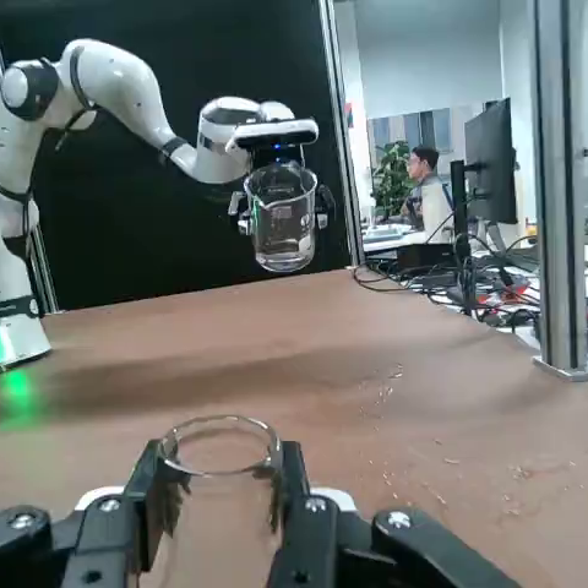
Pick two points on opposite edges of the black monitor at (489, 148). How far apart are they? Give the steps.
Real span ≈ 32.7 cm
Edges: (488, 106), (493, 222)
Apparent span = √((493 − 488)² + (222 − 106)²) = 116 px
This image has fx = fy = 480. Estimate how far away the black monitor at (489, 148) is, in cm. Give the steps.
Depth = focal length × real span / apparent span = 480 × 32.7 / 116 = 135.3 cm
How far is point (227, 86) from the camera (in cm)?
165.3
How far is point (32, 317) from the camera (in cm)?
111.1
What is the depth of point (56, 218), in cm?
170.5
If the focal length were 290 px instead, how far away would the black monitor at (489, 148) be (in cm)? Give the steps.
Depth = focal length × real span / apparent span = 290 × 32.7 / 116 = 81.8 cm
